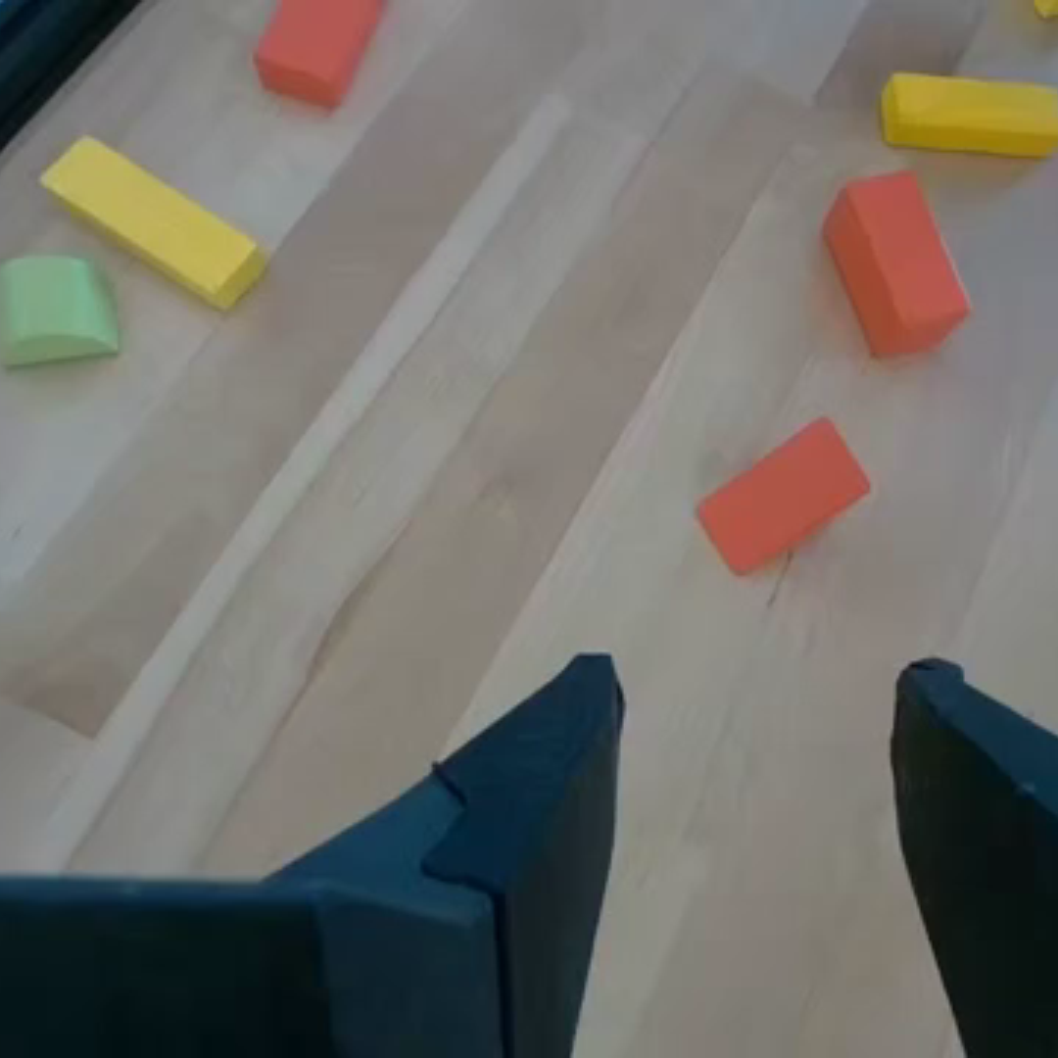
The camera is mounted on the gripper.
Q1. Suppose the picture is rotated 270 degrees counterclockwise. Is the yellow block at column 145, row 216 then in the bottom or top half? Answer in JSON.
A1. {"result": "top"}

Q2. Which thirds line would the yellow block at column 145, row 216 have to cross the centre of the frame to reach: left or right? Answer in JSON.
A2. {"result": "right"}

